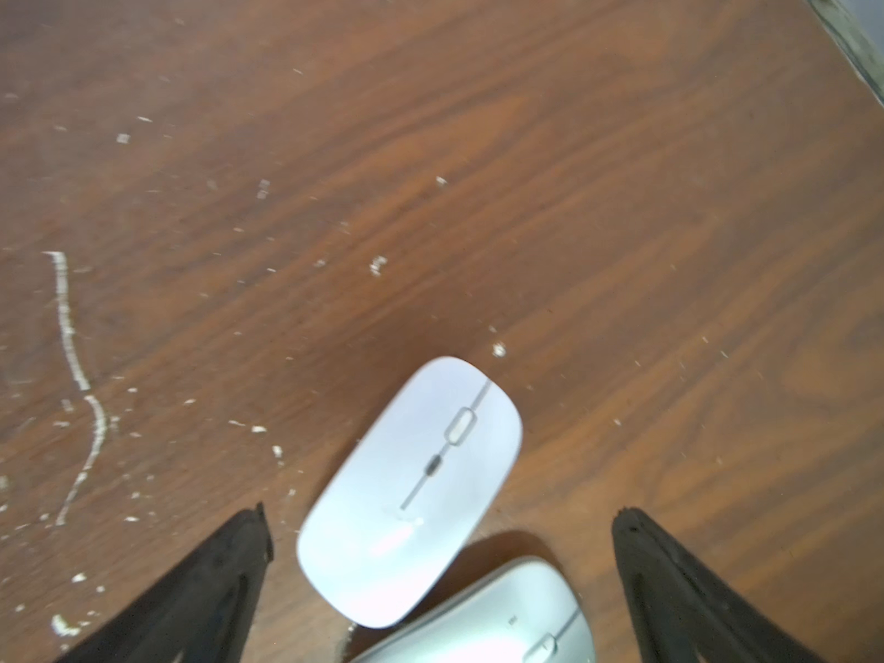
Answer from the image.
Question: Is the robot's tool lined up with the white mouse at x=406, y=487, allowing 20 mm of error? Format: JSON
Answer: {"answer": false}

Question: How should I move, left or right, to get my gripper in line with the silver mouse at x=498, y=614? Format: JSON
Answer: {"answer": "right"}

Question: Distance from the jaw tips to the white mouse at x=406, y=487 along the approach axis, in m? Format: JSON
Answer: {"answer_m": 0.047}

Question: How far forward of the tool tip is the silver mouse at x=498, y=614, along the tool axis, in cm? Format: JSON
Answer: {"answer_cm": 2.3}

